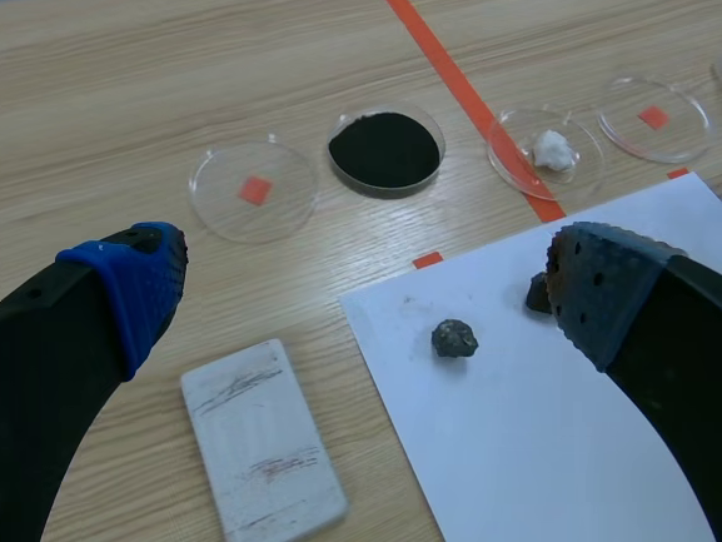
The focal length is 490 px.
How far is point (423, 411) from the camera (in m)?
0.28
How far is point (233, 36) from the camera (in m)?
0.44
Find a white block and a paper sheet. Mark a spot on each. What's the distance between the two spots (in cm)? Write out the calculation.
White block: at (262, 448), depth ≈ 25.8 cm
Paper sheet: at (547, 443), depth ≈ 27.5 cm
Difference across the image ≈ 15.8 cm
Depth difference = 27.5 - 25.8 = 1.7 cm
Total distance = sqrt(difference across the image^2 + depth difference^2) = sqrt(15.8^2 + 1.7^2) = 15.9 cm
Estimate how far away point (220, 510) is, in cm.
24.3
